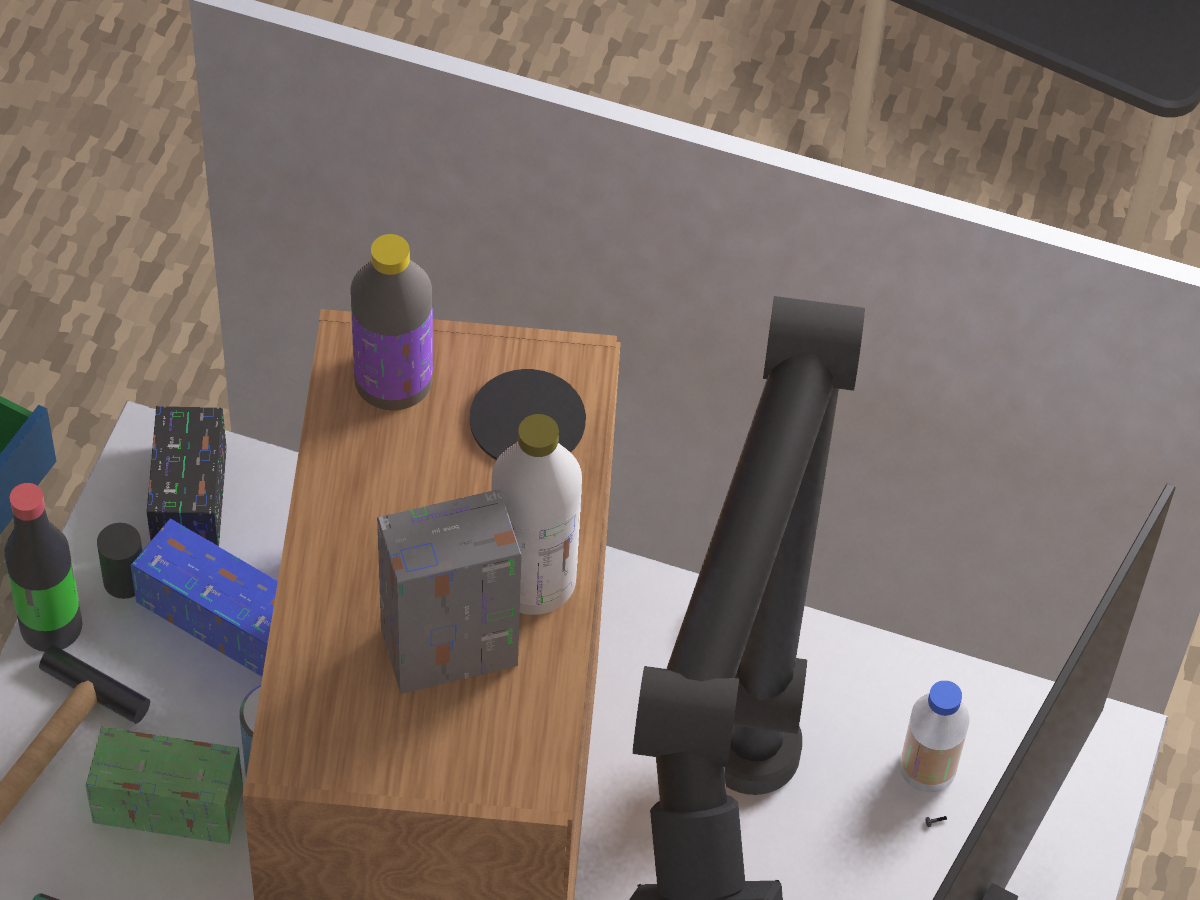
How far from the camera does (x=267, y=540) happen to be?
3.378m

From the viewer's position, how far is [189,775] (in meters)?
3.147

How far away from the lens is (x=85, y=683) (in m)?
3.254

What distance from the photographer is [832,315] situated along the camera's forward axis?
9.115ft

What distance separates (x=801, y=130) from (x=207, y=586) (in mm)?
1569

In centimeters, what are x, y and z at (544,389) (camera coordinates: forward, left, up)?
(282.5, 4.6, 5.0)

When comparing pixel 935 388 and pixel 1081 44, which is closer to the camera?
pixel 935 388

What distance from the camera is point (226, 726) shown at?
10.705 ft

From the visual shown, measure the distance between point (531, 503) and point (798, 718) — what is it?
0.631 m

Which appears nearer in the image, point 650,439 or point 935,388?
point 935,388

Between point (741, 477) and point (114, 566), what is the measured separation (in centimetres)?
80.0

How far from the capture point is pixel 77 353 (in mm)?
4344

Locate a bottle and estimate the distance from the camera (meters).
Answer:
(542,512), 2.588 meters

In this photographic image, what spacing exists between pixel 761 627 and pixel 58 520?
55.49 inches

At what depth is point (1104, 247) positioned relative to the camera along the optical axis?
3187 mm

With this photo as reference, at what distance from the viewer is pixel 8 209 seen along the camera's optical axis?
14.646 ft

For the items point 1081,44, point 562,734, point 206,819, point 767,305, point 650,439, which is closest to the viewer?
point 562,734

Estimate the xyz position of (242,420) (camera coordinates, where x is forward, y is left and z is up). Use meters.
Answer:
(3.914, 0.407, 0.034)
